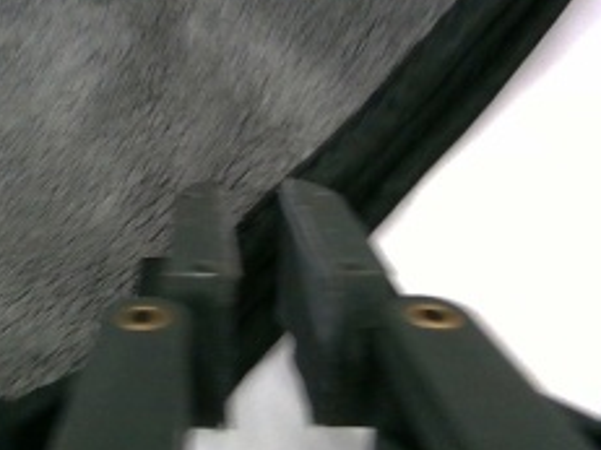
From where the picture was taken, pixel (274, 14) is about 4.7 inches away.
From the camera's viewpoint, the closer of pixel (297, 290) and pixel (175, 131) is pixel (297, 290).
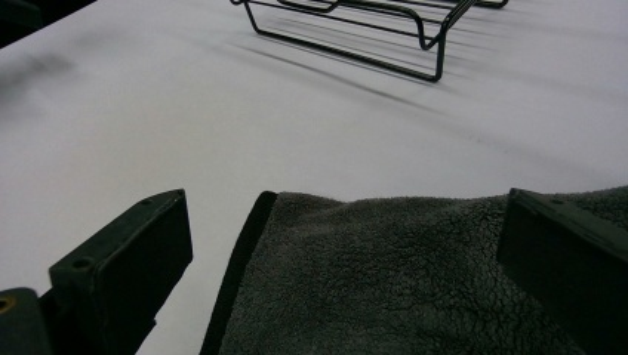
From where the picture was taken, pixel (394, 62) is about 9.6 inches away.
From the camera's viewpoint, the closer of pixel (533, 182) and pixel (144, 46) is pixel (533, 182).
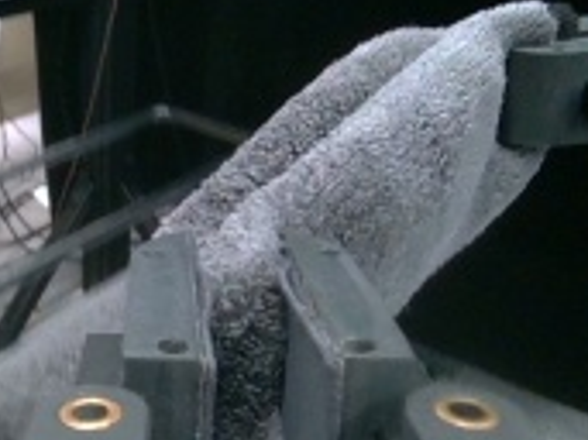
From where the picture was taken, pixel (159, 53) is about 58.3 inches away.
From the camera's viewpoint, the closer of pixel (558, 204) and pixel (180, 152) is pixel (558, 204).
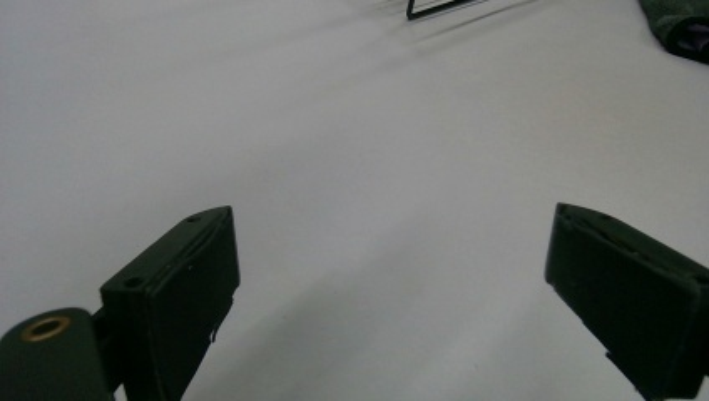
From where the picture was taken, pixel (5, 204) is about 5.8 inches away.
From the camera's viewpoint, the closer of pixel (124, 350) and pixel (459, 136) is pixel (124, 350).
